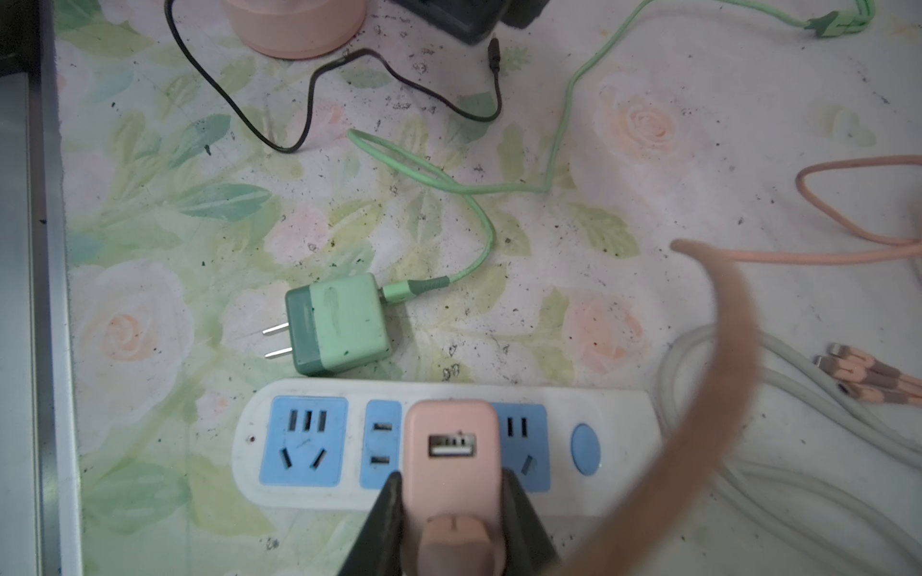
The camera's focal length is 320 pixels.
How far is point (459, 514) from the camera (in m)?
0.076
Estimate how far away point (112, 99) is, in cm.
21.9
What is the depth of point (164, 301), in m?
0.183
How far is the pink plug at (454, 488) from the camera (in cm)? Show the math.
Real size: about 2.5 cm
Edge pixels: (402, 488), (500, 488)
Apparent size = 500 - 402 = 98 px
Distance from the camera = focal length * real size / apparent size = 320 * 2.5 / 98 = 8.2 cm
